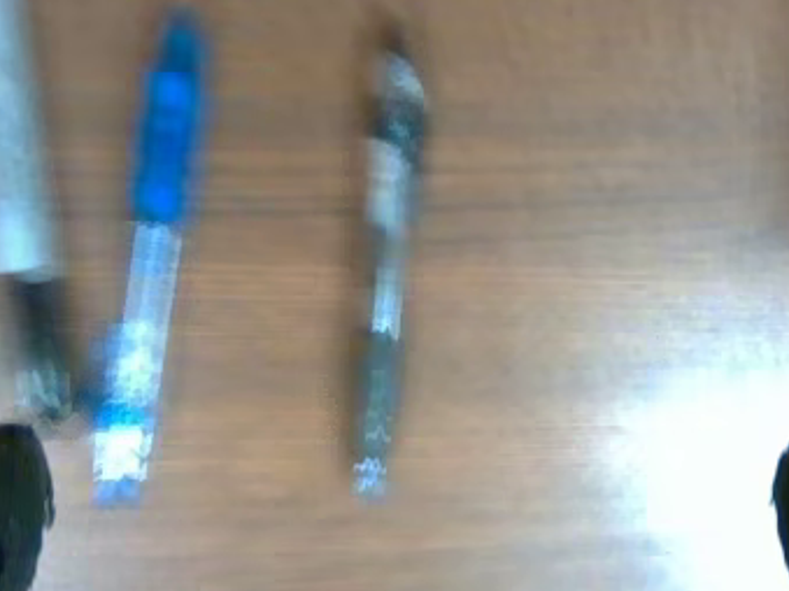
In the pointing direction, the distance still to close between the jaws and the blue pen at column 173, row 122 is 112 millimeters.
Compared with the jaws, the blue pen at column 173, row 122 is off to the left.
